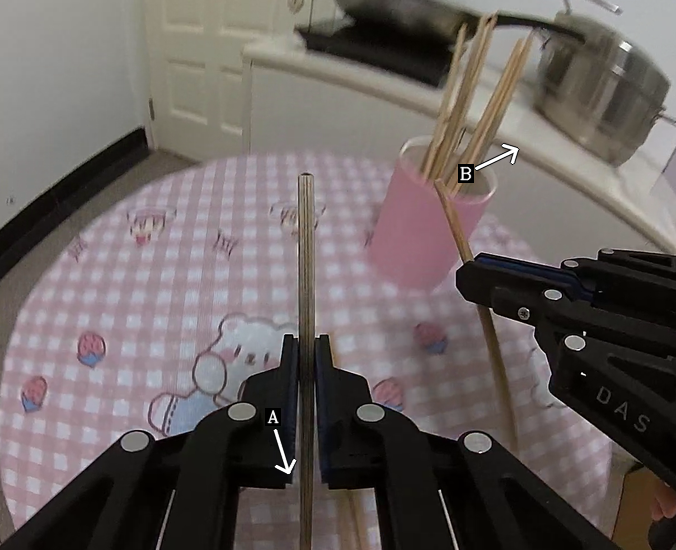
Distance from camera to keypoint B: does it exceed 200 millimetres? Yes
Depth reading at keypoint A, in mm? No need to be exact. Around 68 millimetres
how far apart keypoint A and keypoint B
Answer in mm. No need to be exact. Around 507 millimetres
